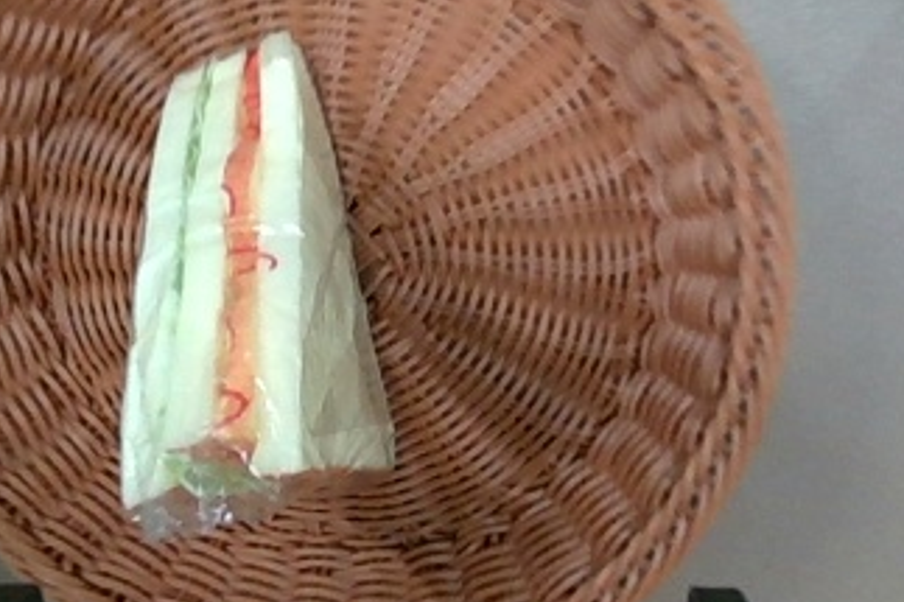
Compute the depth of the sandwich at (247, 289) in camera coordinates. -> Approximately 29.5 cm.
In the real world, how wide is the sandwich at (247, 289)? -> Approximately 6.5 cm.
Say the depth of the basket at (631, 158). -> Approximately 35.8 cm.
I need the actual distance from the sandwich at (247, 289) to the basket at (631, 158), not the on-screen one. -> Approximately 13.7 cm.
